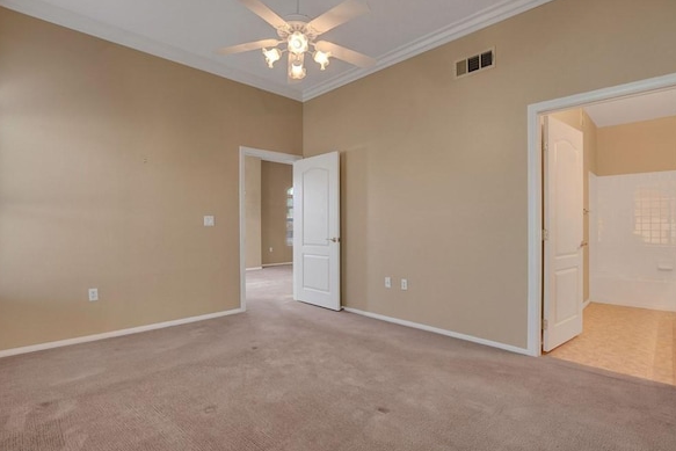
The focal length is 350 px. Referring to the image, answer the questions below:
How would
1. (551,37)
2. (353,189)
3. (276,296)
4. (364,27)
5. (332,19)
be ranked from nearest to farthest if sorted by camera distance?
(332,19) → (551,37) → (364,27) → (353,189) → (276,296)

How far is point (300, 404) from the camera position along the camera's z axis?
225 cm

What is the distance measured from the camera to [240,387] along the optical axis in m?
2.48

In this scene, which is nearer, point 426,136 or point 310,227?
point 426,136

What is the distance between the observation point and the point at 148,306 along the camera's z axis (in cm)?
385

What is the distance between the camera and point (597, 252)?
5.57 m

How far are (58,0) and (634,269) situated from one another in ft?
25.2

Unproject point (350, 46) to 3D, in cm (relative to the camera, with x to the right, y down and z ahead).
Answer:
(14, -196, 385)

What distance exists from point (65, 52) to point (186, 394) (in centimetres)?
333

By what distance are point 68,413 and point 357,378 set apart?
1854 millimetres

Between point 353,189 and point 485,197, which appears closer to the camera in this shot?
point 485,197

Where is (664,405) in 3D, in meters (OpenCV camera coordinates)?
(2.06, 1.13, 2.21)

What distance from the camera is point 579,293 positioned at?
11.9 ft

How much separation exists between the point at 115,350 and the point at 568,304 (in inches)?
170

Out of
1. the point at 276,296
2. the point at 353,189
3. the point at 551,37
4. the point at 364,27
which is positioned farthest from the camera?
the point at 276,296

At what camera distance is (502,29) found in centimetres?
320

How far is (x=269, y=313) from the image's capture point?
178 inches

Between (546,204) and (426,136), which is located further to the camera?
(426,136)

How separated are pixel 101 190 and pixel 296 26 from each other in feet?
8.51

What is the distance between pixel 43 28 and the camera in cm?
322

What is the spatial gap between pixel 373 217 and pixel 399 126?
112cm

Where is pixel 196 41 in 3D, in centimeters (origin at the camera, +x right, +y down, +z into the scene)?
(-151, -197, 375)

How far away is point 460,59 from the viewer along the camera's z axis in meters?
3.51
